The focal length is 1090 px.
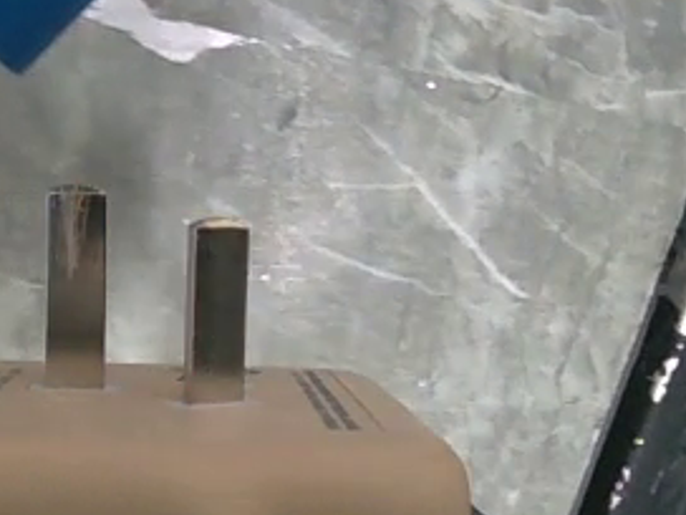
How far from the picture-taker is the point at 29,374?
0.12 m

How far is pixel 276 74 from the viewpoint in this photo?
204 mm

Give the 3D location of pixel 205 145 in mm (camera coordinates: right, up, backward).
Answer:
(-26, 21, -204)

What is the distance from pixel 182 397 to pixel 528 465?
6.22 inches

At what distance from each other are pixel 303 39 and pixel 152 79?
0.03 metres

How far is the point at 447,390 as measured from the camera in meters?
0.24

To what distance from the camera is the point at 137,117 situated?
198 millimetres

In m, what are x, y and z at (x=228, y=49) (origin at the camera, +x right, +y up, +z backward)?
(-0.021, 0.037, -0.200)

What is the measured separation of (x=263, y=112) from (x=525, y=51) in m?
0.05

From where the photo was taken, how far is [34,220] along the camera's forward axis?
0.20 m

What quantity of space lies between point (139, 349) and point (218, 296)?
0.341 ft

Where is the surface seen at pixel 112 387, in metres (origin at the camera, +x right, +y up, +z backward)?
(-0.025, -0.014, -0.115)

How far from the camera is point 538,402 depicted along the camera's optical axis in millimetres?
247

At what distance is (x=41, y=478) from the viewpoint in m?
0.09

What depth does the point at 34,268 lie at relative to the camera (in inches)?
7.87

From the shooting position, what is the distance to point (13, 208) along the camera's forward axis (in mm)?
195
